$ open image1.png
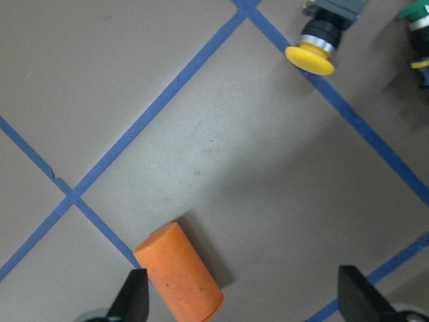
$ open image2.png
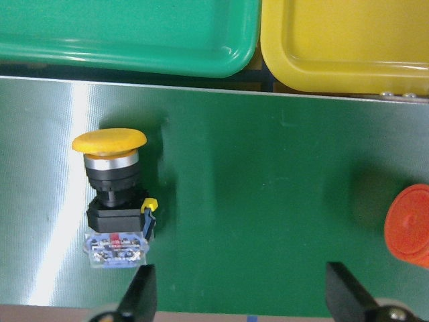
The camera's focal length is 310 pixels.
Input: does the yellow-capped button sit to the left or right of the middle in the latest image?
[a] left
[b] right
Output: [a]
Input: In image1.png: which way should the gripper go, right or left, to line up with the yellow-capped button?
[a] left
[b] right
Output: [b]
